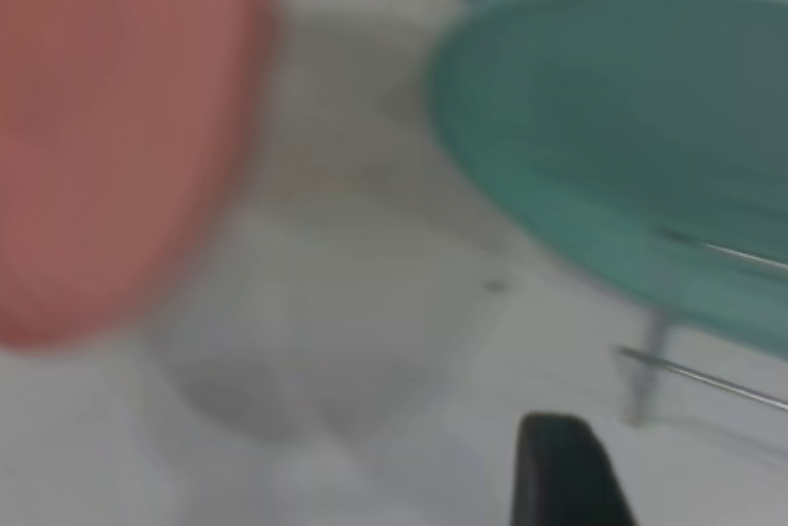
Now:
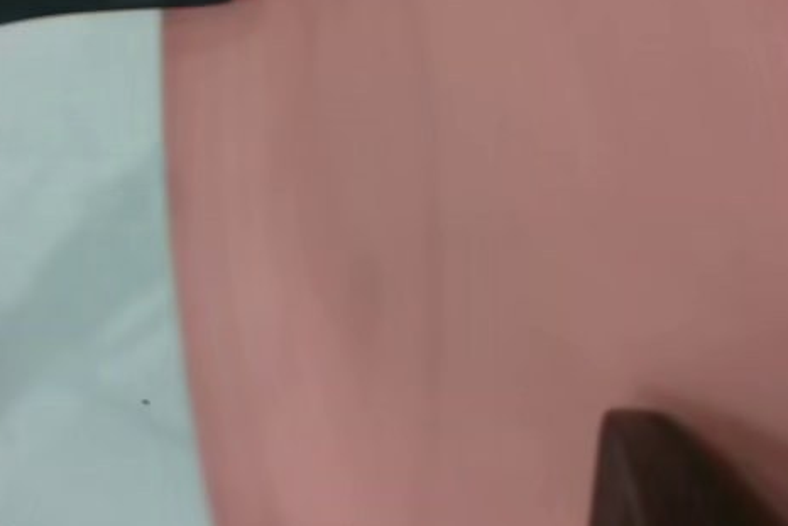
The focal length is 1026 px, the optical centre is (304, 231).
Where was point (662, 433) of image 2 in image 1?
on the gripper
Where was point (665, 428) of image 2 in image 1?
on the gripper
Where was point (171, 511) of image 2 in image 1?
out of view
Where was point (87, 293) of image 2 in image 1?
out of view
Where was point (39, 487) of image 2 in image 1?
out of view
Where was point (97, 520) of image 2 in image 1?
out of view
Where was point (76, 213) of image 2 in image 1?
out of view
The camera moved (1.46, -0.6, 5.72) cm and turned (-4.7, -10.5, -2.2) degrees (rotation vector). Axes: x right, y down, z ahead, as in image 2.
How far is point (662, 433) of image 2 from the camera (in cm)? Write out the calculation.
In image 1: it moves with the camera, so can't triangulate
Estimated depth ≈ 11.6 cm
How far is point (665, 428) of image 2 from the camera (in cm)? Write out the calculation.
In image 1: it moves with the camera, so can't triangulate
Estimated depth ≈ 11.8 cm
